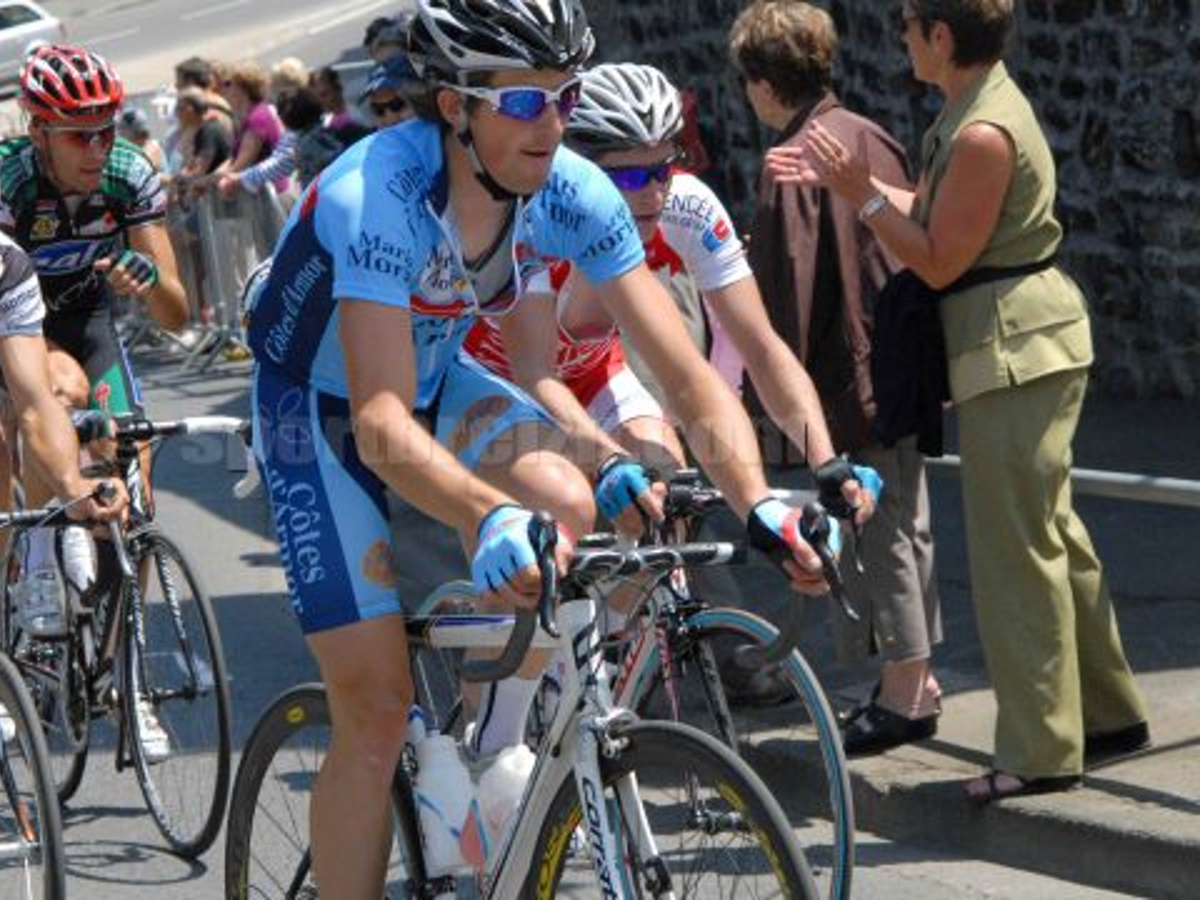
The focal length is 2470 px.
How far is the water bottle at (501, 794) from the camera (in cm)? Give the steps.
Opposite edges: (528, 746), (486, 856)
True size ≈ 22.5 cm
Size in pixels = √((528 - 486)² + (856 - 746)²) = 118 px
Distance = focal length · true size / size in pixels = 2470 · 22.5 / 118 = 471.0 cm
